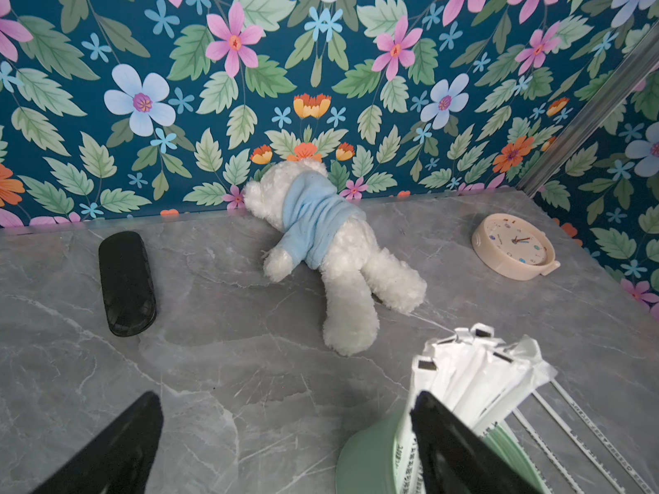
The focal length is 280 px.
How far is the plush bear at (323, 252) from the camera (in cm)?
40.9
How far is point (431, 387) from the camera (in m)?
0.174
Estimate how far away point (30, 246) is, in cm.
43.0
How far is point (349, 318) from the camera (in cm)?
36.2
